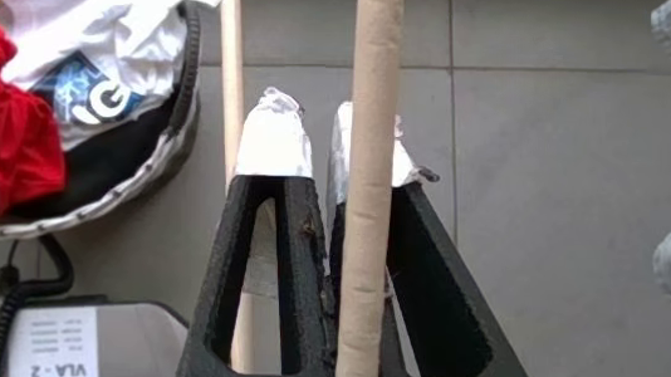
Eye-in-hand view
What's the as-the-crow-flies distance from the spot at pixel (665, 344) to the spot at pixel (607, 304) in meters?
0.10 m
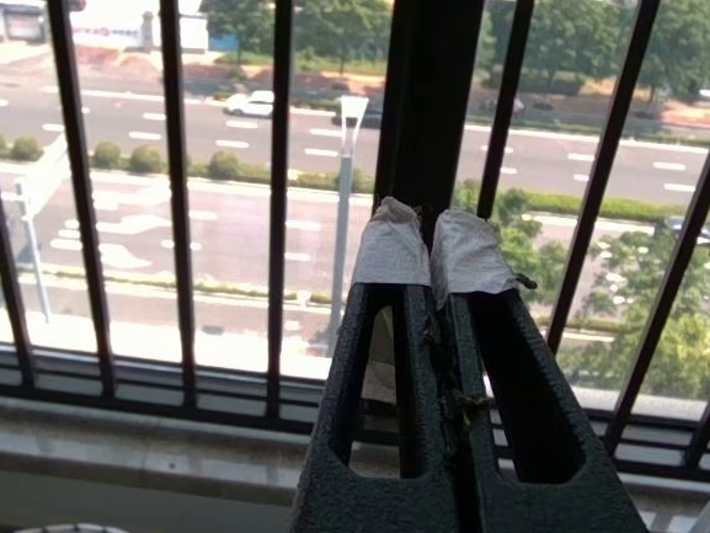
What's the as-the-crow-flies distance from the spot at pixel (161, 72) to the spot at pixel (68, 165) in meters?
0.19 m
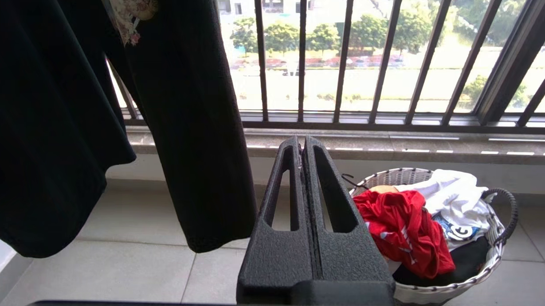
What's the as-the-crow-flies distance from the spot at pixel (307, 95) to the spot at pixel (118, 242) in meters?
0.88 m
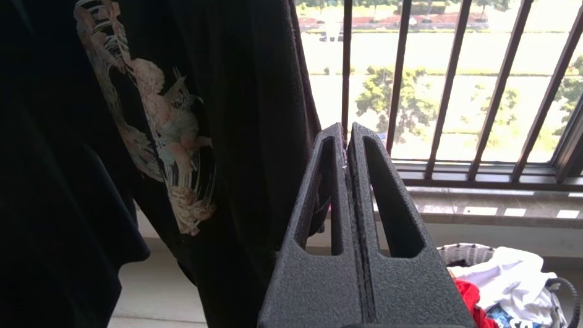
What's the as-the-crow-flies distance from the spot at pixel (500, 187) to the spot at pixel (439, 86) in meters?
0.39 m
